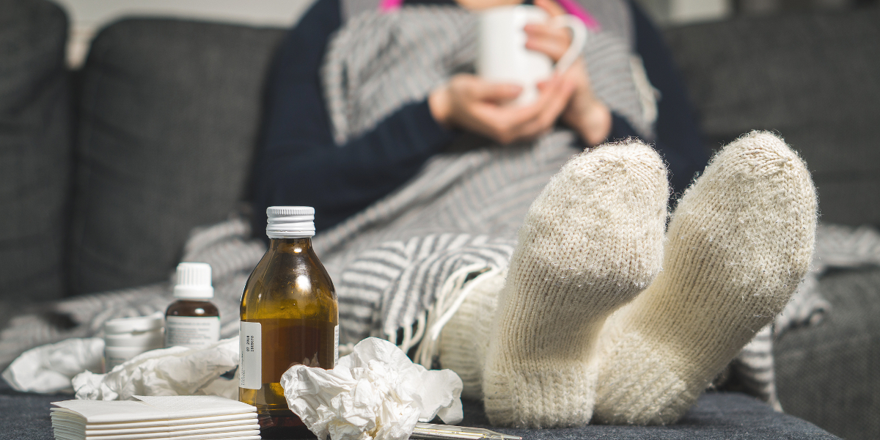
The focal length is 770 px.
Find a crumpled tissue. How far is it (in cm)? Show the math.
Location: (166, 375)
Endpoints: (74, 387), (237, 364)
Size in the image = √((237 - 74)² + (387 - 364)²) = 165 px
True size ≈ 13.4 cm
Distance = focal length · true size / size in the image = 770 · 13.4 / 165 = 62.5 cm
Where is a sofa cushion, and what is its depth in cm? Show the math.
Location: (160, 144)
Endpoints: (94, 291), (210, 25)
Size in the image = √((210 - 94)² + (291 - 25)²) = 290 px
True size ≈ 47.7 cm
Distance = focal length · true size / size in the image = 770 · 47.7 / 290 = 126.7 cm
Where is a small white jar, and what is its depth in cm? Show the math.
Location: (131, 338)
Endpoints: (104, 352), (163, 321)
Size in the image = √((163 - 104)² + (352 - 321)²) = 67 px
True size ≈ 6.0 cm
Distance = focal length · true size / size in the image = 770 · 6.0 / 67 = 69.0 cm
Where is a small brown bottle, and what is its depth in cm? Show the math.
Location: (193, 309)
Endpoints: (190, 347), (194, 263)
Size in the image = √((194 - 190)² + (347 - 263)²) = 84 px
True size ≈ 7.3 cm
Distance = focal length · true size / size in the image = 770 · 7.3 / 84 = 66.9 cm
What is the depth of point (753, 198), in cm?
57.1
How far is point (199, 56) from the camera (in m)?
1.30
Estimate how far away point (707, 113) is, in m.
1.43
